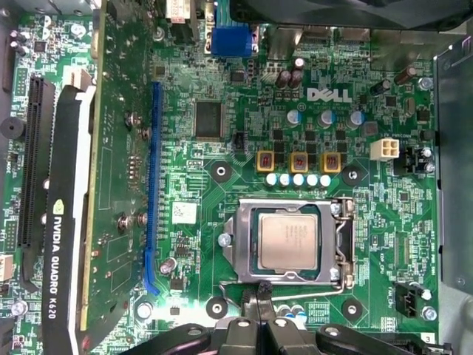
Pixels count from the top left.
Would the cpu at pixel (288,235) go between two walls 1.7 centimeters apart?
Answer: nope
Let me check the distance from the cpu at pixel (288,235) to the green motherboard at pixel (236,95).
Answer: 83 millimeters
